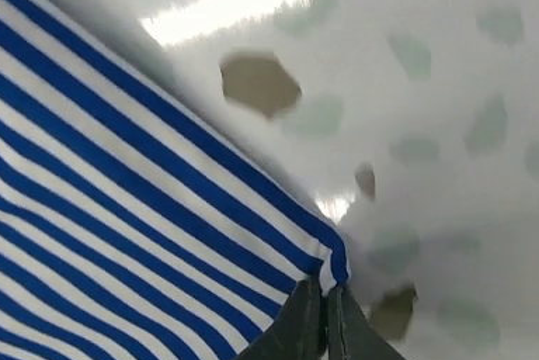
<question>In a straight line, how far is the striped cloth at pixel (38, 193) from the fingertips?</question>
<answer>3.4 inches.</answer>
